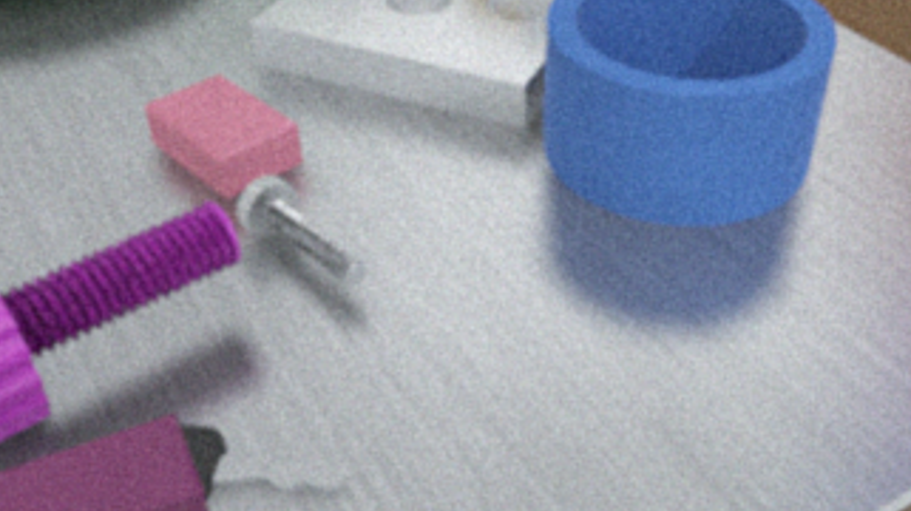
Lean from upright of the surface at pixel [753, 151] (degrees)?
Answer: 0
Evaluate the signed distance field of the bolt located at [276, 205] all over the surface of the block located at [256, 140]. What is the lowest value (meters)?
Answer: 0.02
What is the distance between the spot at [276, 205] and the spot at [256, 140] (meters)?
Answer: 0.03
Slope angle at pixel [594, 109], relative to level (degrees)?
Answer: 90
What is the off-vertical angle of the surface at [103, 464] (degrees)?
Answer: 90
